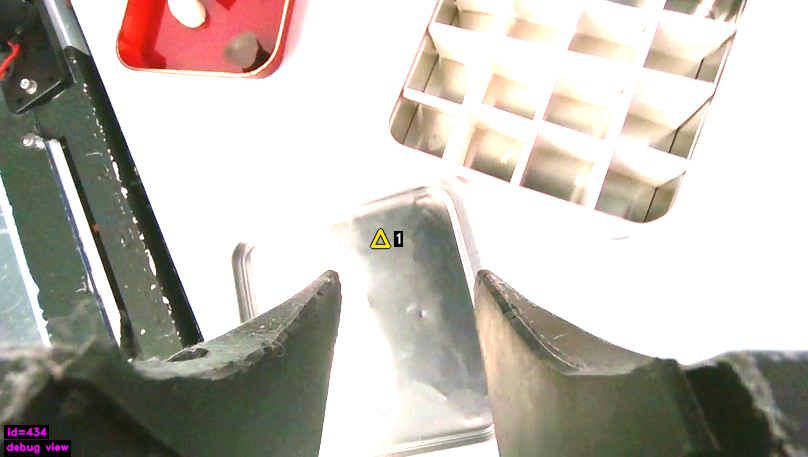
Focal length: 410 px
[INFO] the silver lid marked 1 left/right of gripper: left
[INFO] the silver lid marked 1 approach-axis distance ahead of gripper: 0.116 m
